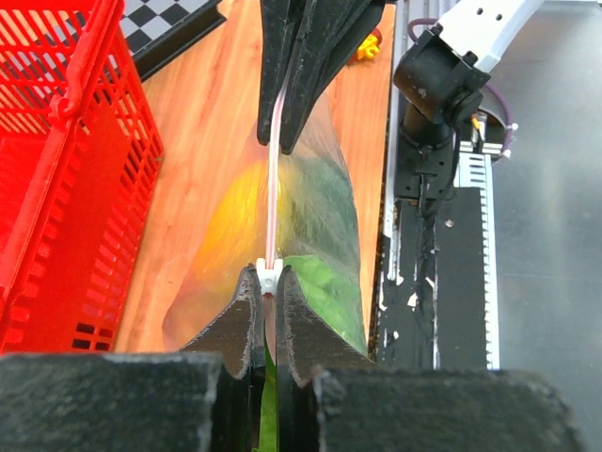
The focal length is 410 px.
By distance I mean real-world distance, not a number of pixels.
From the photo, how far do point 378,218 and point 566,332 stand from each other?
23.5cm

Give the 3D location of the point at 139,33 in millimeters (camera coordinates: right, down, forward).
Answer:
(-240, -286, 588)

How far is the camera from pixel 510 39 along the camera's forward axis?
1.307ft

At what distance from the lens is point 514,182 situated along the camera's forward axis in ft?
1.703

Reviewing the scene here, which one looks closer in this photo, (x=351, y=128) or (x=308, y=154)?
(x=308, y=154)

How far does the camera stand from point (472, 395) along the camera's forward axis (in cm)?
3.3

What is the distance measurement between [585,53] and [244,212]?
62.7 cm

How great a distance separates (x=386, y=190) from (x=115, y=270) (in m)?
0.338

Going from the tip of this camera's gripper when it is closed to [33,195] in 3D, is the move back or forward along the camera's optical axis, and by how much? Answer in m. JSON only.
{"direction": "forward", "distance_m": 0.120}

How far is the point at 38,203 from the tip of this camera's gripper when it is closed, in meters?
0.211

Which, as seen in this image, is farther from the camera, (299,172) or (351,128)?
(351,128)

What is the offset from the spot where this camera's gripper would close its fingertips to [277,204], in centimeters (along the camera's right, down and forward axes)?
(0.2, -2.7, 1.1)

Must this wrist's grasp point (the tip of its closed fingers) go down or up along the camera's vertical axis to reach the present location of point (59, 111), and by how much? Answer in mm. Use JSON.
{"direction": "up", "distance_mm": 101}

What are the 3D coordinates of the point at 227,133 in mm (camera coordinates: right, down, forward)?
(-104, -129, 562)

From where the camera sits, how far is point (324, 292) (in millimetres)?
167

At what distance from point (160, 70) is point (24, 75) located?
197mm

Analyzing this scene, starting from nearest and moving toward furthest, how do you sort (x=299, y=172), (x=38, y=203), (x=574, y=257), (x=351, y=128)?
(x=299, y=172) → (x=38, y=203) → (x=574, y=257) → (x=351, y=128)

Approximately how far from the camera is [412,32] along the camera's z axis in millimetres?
620

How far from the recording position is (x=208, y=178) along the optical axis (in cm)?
53.7

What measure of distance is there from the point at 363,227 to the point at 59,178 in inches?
13.22

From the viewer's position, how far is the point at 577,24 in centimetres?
61.2

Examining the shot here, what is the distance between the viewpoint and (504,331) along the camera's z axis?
452mm

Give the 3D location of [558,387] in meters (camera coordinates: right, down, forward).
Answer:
(0.264, 0.166, 0.430)

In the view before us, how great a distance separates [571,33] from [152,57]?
0.608m

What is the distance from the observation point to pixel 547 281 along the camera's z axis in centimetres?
47.1

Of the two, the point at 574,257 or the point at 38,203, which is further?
the point at 574,257

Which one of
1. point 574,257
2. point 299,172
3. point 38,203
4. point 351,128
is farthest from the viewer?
point 351,128
